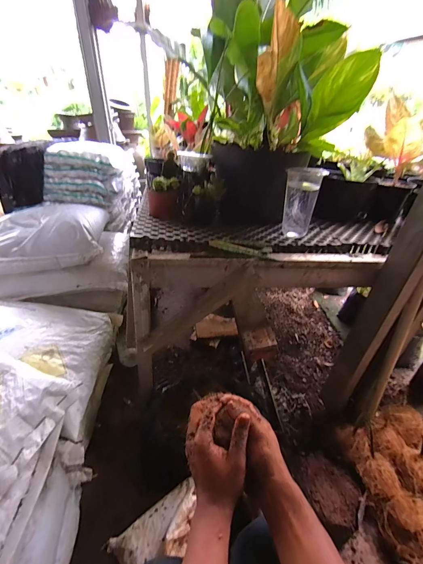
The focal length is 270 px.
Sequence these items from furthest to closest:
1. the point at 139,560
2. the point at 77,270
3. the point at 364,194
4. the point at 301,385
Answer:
the point at 301,385 > the point at 77,270 > the point at 364,194 > the point at 139,560

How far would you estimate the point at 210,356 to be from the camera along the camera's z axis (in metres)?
1.119

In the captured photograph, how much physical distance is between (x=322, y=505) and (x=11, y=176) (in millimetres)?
1437

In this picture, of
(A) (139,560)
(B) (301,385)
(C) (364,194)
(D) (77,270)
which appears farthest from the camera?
(B) (301,385)

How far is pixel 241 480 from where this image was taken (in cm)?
36.3

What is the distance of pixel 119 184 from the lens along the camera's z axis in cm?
120.1

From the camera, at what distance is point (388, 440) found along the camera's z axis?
2.548 feet

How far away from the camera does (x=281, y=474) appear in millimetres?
364

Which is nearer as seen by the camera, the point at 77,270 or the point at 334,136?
the point at 77,270

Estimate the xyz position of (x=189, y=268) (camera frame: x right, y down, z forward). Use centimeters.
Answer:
(-4.8, -2.9, 59.6)

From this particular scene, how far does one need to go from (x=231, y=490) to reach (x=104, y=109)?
1770mm

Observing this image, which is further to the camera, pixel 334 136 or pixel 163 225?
pixel 334 136

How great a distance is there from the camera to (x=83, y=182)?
3.665ft

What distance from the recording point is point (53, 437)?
1.717 ft

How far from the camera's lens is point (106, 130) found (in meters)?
1.541

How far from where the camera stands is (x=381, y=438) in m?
0.782

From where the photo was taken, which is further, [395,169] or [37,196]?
[37,196]

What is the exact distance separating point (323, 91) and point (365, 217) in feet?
1.413

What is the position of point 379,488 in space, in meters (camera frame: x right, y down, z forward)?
(0.416, 0.512, 0.673)

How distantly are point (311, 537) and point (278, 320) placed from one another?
113.0cm

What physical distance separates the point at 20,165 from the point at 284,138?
1002mm

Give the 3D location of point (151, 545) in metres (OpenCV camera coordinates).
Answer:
(-0.128, 0.567, 0.586)

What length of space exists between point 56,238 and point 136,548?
0.839m
